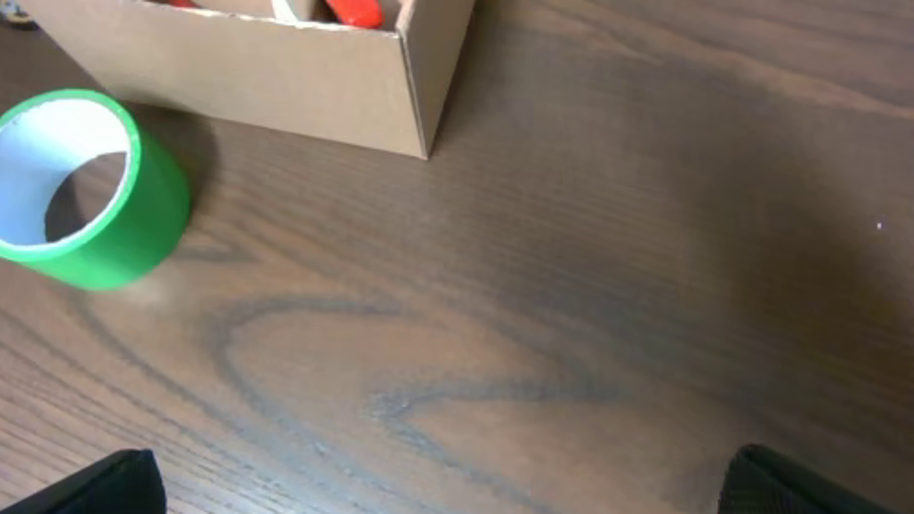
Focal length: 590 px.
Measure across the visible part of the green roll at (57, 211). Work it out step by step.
Real span ≈ 8.2 cm
Opposite edges: (9, 260), (140, 129)
Apparent span = √((140 - 9)² + (260 - 129)²) = 185 px
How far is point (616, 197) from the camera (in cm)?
30.0
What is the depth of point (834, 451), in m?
0.26
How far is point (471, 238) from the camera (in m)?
0.30
